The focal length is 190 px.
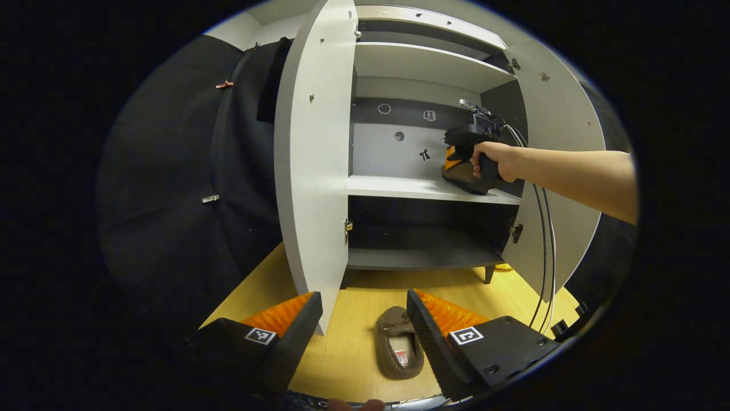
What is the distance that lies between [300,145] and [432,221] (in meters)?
0.619

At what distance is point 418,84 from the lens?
1.719 feet

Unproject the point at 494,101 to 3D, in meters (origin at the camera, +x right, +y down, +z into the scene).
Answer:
(0.475, -0.438, 0.426)

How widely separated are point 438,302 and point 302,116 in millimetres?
197

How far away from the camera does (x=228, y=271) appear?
0.754 metres

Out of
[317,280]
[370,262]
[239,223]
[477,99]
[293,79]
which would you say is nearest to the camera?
[293,79]

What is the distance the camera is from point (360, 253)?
0.457m

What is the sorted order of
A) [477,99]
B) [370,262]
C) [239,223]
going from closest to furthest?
[370,262], [477,99], [239,223]

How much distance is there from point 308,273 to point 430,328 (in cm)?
13.3

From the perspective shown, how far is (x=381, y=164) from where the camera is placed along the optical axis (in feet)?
2.074

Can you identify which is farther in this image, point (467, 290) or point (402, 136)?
point (402, 136)

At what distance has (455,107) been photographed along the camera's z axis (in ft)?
1.786

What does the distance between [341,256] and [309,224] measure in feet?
0.652

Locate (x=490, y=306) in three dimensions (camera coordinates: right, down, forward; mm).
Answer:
(357, 323, 351)

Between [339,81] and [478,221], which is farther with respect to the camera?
[478,221]

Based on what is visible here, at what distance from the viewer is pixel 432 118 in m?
0.568

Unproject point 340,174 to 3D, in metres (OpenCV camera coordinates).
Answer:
(-0.042, -0.062, 0.304)

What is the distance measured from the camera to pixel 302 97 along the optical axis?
119 millimetres

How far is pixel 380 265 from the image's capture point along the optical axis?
408 millimetres

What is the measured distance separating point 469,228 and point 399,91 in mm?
644

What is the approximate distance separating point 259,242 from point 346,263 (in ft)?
2.341

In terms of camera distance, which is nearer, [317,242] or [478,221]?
[317,242]

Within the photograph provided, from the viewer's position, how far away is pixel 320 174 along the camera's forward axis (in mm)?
198
